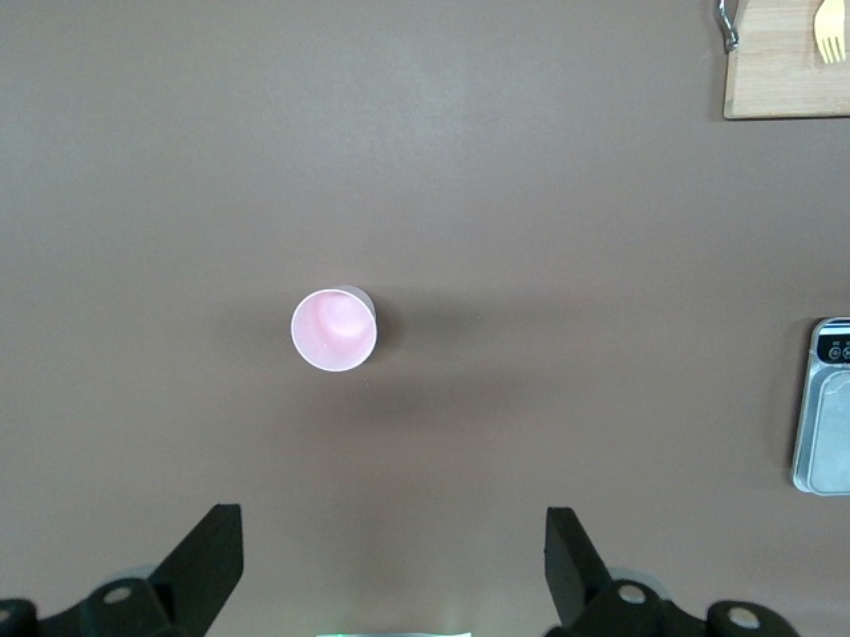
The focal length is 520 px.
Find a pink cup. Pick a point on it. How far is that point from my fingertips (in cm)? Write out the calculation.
Where the fingertips would meet: at (396, 518), depth ≈ 16.4 cm
Pink cup: at (334, 331), depth ≈ 53.1 cm
Ahead = object depth − fingertip depth = 53.1 − 16.4 = 36.7 cm
Right of the fingertips ≈ -8.8 cm
Down from the fingertips ≈ -5.5 cm
Distance = √(ahead² + right² + down²) = √(36.7² + (-8.8)² + (-5.5)²) = 38.1 cm
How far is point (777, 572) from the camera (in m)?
0.622
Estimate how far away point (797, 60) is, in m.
0.480
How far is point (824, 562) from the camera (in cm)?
62.0
